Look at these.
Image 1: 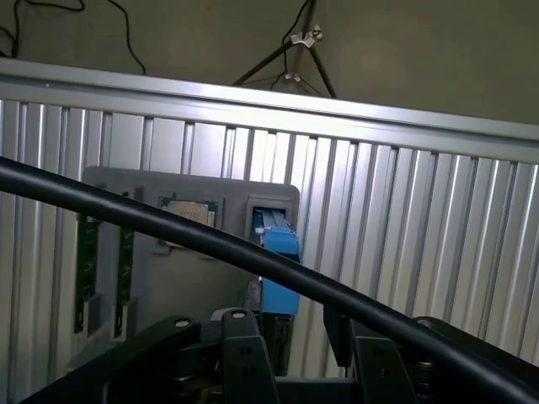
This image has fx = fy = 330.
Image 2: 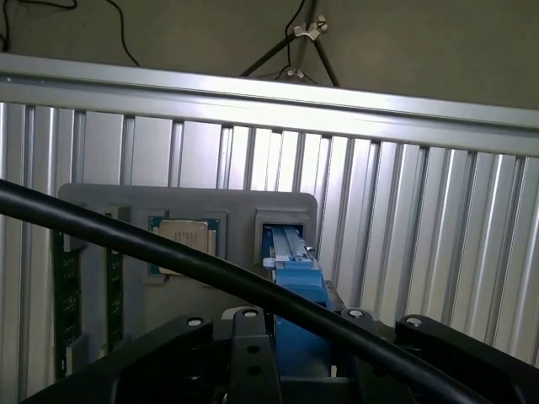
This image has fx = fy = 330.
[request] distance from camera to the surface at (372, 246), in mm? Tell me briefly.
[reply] It's roughly 273 mm from the lens.
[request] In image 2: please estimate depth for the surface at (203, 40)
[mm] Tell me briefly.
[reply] Approximately 1082 mm.
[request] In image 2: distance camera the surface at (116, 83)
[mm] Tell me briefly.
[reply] It's roughly 258 mm from the lens.
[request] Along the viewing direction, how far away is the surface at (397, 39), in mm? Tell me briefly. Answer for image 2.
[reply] 1125 mm or so.
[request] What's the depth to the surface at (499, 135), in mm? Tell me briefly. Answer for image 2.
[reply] That's 268 mm.
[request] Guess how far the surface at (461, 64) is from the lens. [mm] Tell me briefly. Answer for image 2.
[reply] Roughly 1134 mm from the viewpoint.
